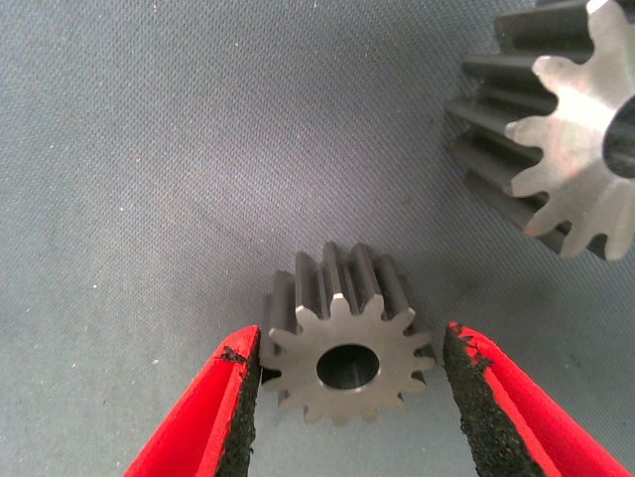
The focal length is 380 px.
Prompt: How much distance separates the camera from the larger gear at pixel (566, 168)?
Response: 2.5 in

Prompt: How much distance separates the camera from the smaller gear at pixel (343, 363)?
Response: 3.7 in

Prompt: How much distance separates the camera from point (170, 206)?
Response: 3.7 in

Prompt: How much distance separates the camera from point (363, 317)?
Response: 3.2 in

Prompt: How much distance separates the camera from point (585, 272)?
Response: 4.3 in

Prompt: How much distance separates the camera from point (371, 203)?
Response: 3.9 in

